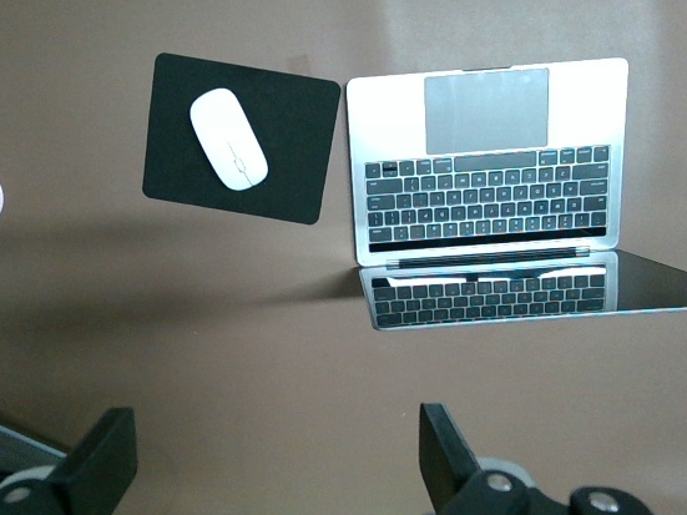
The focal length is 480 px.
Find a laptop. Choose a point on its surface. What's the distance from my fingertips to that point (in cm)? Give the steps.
Where the fingertips would meet: pixel (280, 416), depth ≈ 16.4 cm
Laptop: pixel (488, 171), depth ≈ 54.0 cm
Forward = object depth - fingertip depth = 54.0 - 16.4 = 37.6 cm
Right of the fingertips ≈ 20.9 cm
Down from the fingertips ≈ -13.2 cm
Total distance = √(forward² + right² + down²) = √(37.6² + 20.9² + (-13.2)²) = 45.0 cm
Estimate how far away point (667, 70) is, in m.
0.518
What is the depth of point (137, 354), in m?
0.599
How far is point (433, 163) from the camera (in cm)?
53.9
